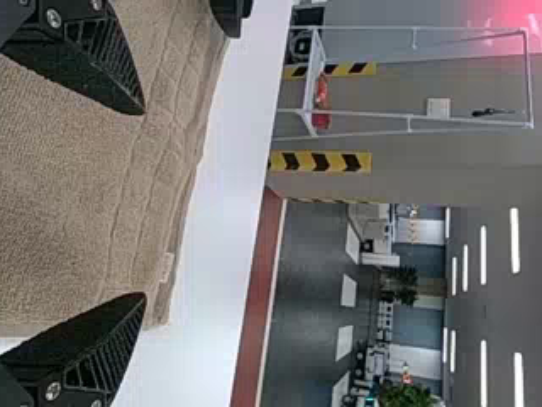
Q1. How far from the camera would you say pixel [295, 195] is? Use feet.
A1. roughly 9.5 ft

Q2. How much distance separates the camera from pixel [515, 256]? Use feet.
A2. roughly 18.0 ft

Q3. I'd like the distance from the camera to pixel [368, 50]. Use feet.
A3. roughly 7.5 ft

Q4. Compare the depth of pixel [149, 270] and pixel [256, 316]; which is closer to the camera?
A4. pixel [149, 270]

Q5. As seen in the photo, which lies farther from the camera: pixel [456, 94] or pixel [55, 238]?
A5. pixel [456, 94]

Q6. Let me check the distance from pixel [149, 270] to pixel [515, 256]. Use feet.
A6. roughly 21.4 ft

